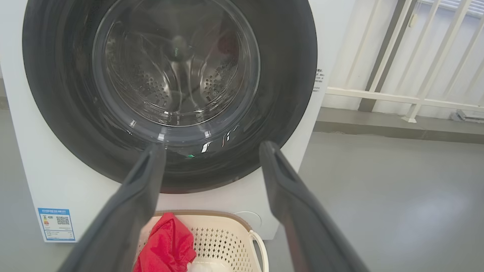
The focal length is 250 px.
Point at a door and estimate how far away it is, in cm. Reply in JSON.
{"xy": [287, 60], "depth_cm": 41.3}
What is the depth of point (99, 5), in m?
0.364
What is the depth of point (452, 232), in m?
0.769
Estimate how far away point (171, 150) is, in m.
0.483
